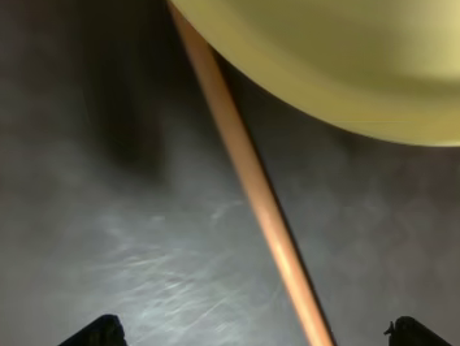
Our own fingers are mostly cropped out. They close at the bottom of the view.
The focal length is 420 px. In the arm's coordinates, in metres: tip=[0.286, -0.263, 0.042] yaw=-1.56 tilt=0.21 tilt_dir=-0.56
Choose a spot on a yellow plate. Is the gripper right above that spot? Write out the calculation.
Yellow plate: pixel (428, 50)
Where the gripper would land: (232, 254)
Error right in the image ≈ 0.057 m
Error up in the image ≈ 0.065 m
Image right, in the arm's axes = (cos(yaw), sin(yaw)) = (cos(-1.56), sin(-1.56)) = (0.011, -1.000)
Image up, in the arm's axes = (-sin(yaw), cos(yaw)) = (1.000, 0.011)
Move = error right × image right + error up × image up = 0.057 × (0.011, -1.000) + 0.065 × (1.000, 0.011) = (0.066, -0.056) m
Target = tip + move = (0.286, -0.263) + (0.066, -0.056) = (0.352, -0.319) m
Distance to move = √(0.066² + (-0.056)²) = 0.087 m
Lined up (within 0.02 m)? 0.087 ≥ 0.02, so no
